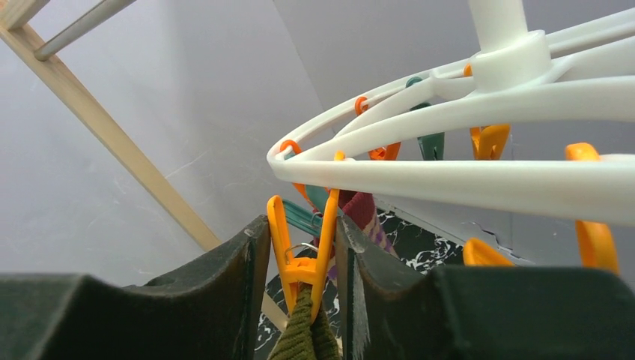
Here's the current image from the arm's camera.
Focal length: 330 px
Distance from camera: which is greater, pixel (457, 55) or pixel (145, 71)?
pixel (145, 71)
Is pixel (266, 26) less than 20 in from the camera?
Nope
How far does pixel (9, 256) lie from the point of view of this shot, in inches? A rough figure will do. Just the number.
19
